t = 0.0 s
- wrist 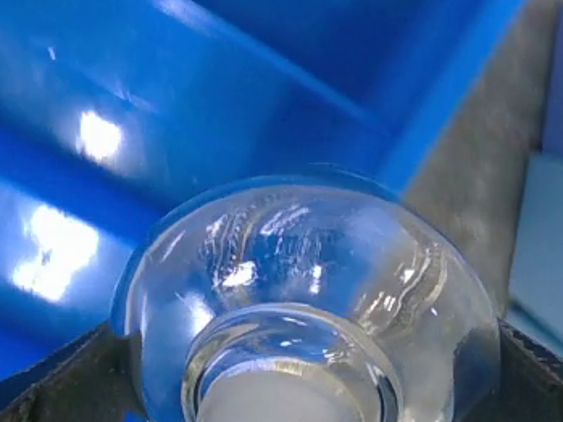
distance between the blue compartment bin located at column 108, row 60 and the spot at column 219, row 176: 2.7 inches
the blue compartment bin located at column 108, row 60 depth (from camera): 10.8 inches
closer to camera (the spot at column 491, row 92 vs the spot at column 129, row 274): the spot at column 129, row 274
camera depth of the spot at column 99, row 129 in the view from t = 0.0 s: 11.0 inches
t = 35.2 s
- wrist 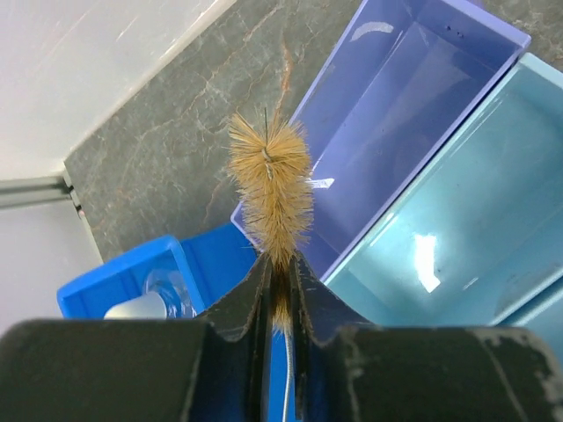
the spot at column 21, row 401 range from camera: 1.2 inches
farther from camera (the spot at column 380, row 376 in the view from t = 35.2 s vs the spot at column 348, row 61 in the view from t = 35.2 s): the spot at column 348, row 61 in the view from t = 35.2 s
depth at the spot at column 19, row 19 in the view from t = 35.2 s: 9.1 inches
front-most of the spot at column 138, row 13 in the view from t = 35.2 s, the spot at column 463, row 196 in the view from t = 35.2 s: the spot at column 463, row 196 in the view from t = 35.2 s
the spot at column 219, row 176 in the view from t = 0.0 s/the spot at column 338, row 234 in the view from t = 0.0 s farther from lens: the spot at column 219, row 176 in the view from t = 0.0 s
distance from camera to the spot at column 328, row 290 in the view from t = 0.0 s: 4.4 inches
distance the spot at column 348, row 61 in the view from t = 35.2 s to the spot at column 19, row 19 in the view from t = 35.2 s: 8.8 inches
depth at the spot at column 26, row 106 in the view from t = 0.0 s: 10.8 inches
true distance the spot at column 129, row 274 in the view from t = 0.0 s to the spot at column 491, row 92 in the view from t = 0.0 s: 8.8 inches
